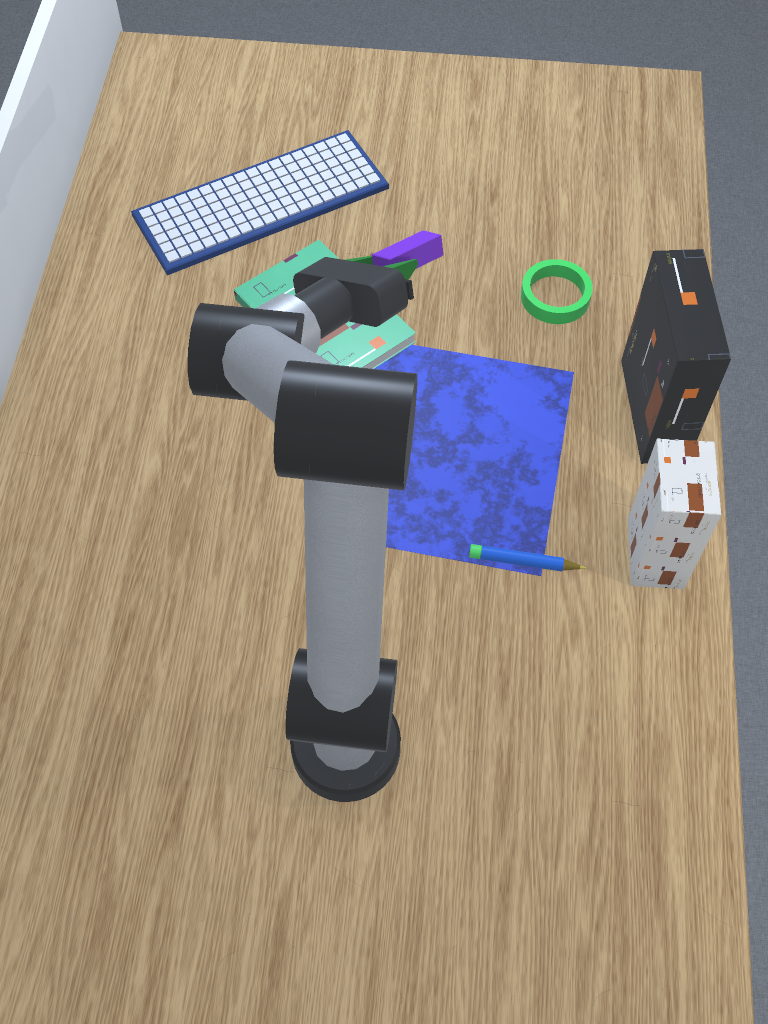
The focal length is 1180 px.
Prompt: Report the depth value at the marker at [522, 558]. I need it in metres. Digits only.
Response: 1.43

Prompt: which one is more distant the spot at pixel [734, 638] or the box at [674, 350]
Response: spot at pixel [734, 638]

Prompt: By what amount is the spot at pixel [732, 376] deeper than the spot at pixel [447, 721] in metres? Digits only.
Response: 1.15

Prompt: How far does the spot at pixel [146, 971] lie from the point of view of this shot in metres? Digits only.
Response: 1.21

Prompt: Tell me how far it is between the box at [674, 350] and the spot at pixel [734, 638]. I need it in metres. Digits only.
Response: 1.00

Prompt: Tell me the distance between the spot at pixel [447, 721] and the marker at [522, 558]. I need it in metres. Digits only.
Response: 0.22

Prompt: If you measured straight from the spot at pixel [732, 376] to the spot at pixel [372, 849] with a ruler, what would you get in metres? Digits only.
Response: 1.58

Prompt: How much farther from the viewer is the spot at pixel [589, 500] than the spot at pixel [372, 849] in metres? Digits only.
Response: 0.22

